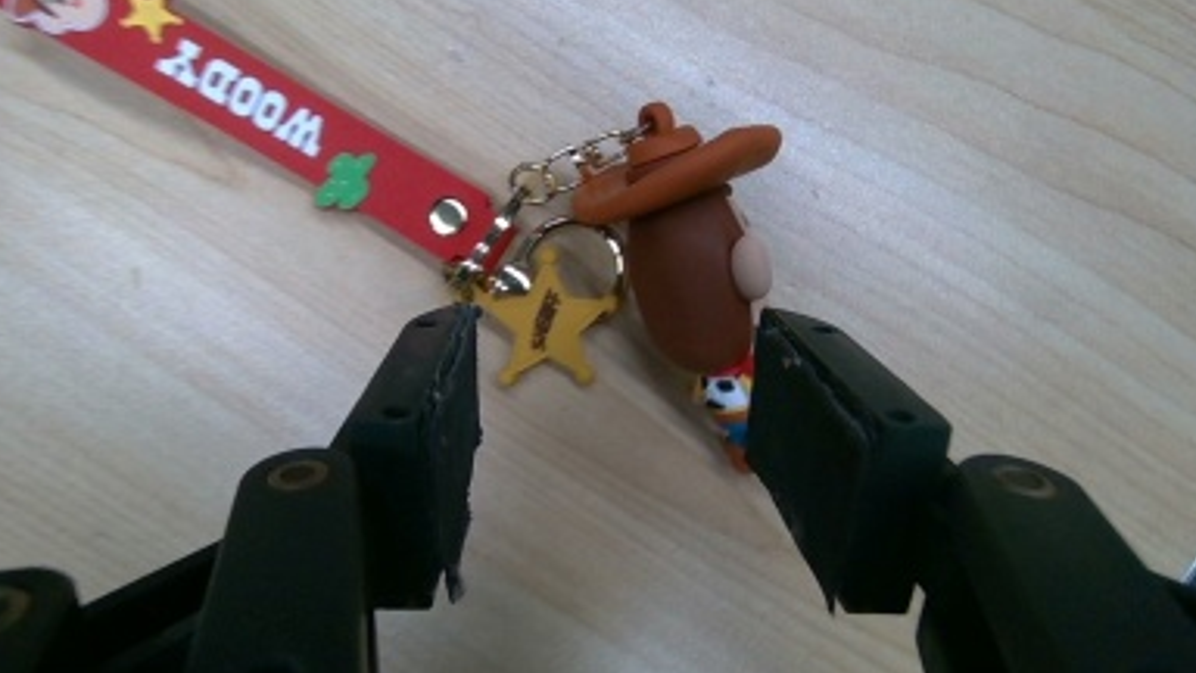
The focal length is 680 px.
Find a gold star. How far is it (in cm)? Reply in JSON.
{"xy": [549, 316], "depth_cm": 14.0}
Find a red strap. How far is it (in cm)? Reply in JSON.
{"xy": [116, 23], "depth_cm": 12.7}
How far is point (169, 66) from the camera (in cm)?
12.9
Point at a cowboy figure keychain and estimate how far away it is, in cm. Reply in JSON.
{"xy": [646, 185], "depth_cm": 12.0}
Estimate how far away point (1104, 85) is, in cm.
15.0
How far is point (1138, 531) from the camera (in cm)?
15.4
